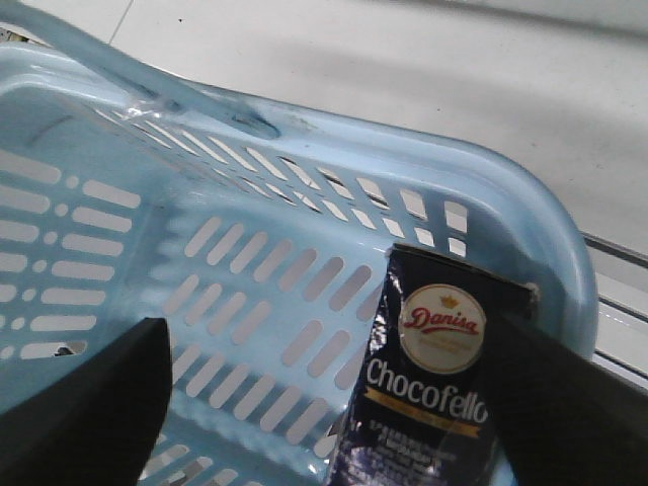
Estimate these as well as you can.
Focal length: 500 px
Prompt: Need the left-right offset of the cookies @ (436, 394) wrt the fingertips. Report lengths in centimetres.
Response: right by 3.6

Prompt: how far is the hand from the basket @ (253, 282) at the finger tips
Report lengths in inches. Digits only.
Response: 9.4

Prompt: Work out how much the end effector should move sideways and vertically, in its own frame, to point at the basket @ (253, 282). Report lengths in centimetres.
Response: left by 4.7 and down by 9.3

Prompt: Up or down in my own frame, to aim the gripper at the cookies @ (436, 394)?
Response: down

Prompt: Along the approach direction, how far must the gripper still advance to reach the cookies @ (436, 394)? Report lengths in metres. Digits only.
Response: 0.027

